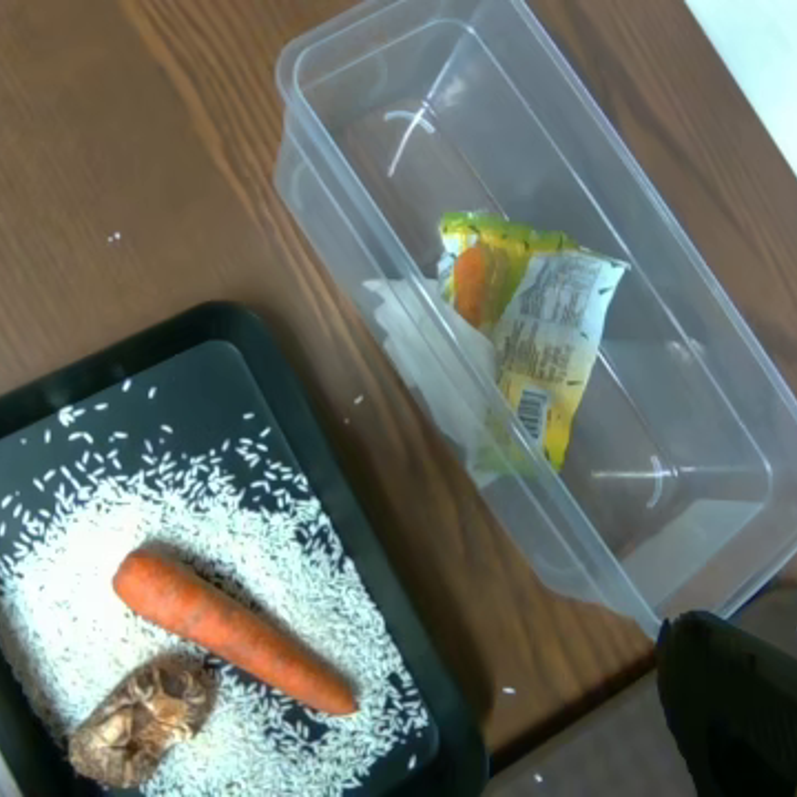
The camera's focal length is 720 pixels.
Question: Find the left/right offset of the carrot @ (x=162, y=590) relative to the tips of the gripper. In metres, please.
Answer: left by 0.073 metres

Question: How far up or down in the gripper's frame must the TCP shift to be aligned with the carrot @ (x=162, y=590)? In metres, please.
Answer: down by 0.153 metres

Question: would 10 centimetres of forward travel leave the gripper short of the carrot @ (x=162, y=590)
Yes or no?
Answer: yes

